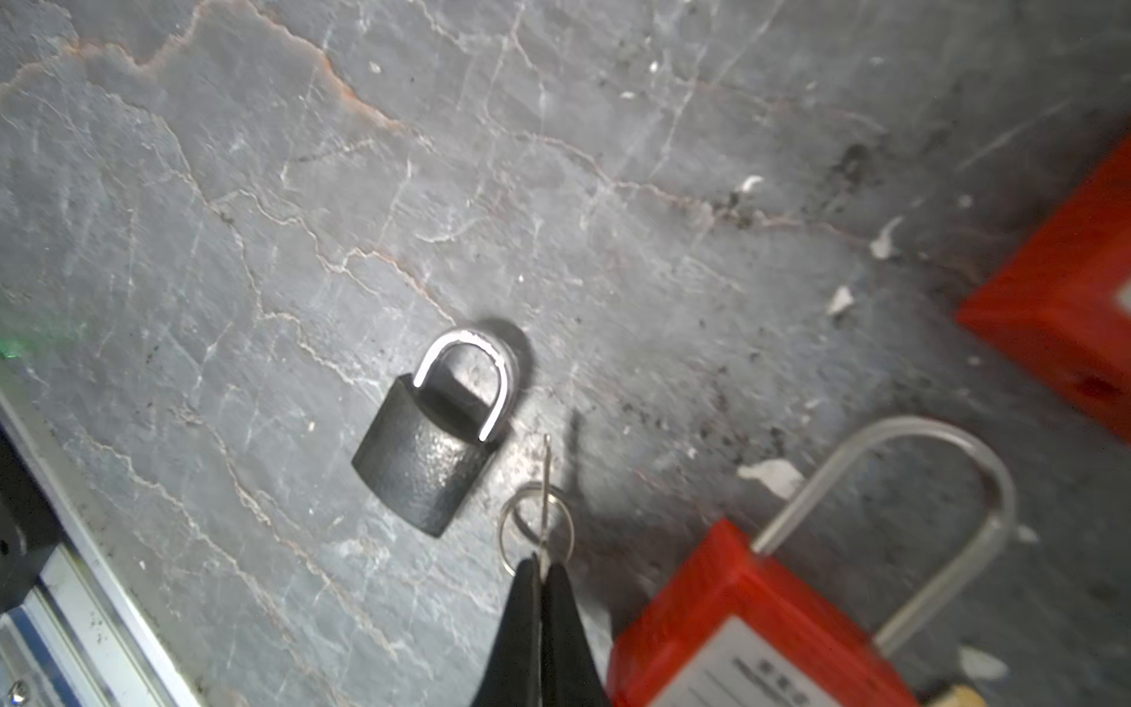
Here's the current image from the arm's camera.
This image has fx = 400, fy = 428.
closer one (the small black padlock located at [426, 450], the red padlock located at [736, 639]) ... red padlock
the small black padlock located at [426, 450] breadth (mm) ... 31
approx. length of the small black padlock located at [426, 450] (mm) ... 50
